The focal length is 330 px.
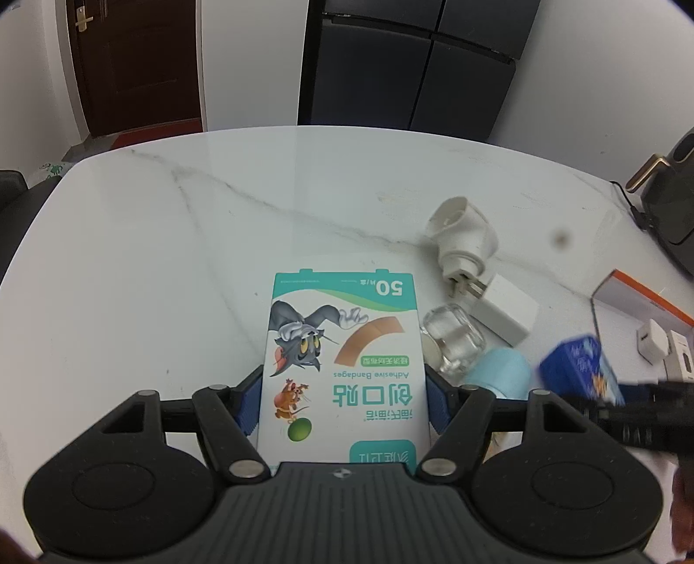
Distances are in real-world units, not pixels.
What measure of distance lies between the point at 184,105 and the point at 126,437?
7.041 feet

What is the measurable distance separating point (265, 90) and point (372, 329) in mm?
1111

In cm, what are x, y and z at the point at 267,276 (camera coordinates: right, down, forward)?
(-6.3, -0.4, 25.3)

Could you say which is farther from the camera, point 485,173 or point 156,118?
point 156,118

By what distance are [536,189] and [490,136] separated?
3.792ft

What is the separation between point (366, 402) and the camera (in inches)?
4.66

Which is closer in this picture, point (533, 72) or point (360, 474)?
point (360, 474)

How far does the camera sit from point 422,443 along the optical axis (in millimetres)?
110

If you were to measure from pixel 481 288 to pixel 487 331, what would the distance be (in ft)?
0.119

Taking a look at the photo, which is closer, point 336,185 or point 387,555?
point 387,555

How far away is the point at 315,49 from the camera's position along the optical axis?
902 millimetres

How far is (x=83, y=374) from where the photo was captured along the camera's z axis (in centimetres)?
17.6

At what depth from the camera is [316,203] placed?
31.4cm

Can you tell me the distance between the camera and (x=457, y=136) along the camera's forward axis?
1.290 m

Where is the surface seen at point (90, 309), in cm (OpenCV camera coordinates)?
(-21.2, 1.9, 20.8)

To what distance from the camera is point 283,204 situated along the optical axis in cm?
30.8

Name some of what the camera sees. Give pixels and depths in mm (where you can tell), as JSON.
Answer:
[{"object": "white charger cube", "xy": [504, 313], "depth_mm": 235}, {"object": "white plug adapter", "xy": [464, 239], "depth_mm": 252}, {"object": "dark fridge", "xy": [412, 64], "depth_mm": 992}, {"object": "white marble table", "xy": [171, 269], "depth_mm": 244}, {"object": "air fryer", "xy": [672, 207]}, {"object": "small glass bottle", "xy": [453, 337]}]

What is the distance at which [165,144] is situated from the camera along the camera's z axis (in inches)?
14.07
